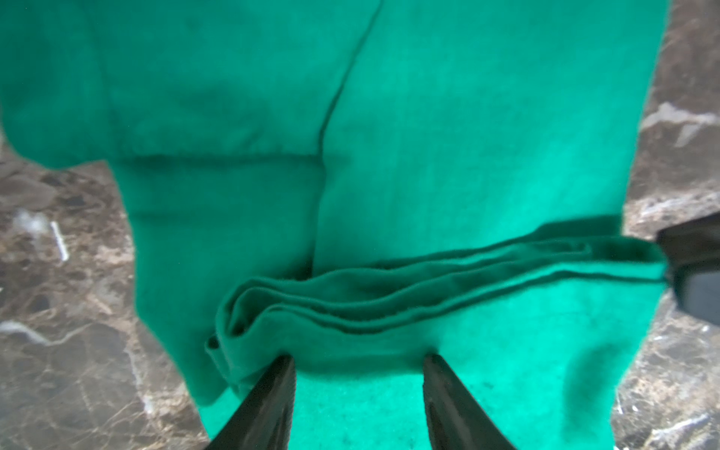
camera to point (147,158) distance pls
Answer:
About 75 mm.
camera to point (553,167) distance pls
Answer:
About 82 mm.
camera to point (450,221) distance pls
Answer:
About 84 mm.
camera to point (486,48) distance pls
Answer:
About 73 mm.
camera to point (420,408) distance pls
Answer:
About 98 mm.
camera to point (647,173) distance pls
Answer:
About 112 mm.
